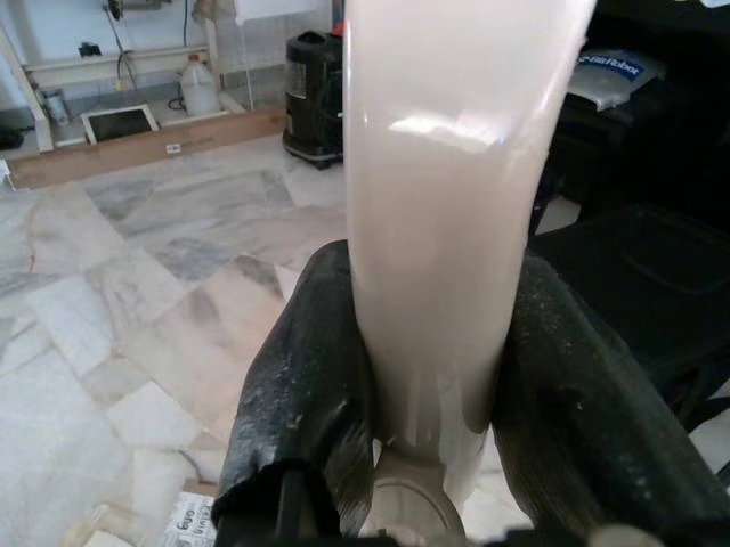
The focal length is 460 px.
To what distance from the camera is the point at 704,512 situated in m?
0.075

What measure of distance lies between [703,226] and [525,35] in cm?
111.2

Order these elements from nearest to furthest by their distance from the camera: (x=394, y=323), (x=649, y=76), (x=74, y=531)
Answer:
(x=394, y=323) < (x=74, y=531) < (x=649, y=76)

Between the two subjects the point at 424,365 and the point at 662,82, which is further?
the point at 662,82

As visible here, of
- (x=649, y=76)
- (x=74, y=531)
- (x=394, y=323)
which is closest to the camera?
(x=394, y=323)

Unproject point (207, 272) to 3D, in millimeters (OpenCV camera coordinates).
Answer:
(-406, 15, 1184)

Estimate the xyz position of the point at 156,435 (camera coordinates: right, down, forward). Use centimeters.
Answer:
(-38.7, 31.3, 85.3)

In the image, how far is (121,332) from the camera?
3.382 ft

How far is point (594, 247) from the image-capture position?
2.976 feet

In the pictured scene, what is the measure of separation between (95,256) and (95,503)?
68.1 centimetres

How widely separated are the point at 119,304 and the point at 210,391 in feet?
1.196

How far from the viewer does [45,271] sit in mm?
1187

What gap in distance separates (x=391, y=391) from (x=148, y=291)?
1.195 metres

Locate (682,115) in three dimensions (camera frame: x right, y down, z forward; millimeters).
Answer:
(657, -313, 954)

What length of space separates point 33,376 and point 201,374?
342 millimetres

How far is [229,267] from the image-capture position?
1200 millimetres

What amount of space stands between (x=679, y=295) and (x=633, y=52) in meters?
0.556

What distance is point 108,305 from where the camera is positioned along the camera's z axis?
1.095 metres

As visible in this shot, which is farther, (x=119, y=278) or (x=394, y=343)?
(x=119, y=278)

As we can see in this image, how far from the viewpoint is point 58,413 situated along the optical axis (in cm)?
88.5

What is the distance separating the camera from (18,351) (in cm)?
99.3

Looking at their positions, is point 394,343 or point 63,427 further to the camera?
point 63,427

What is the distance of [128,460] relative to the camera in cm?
82.0
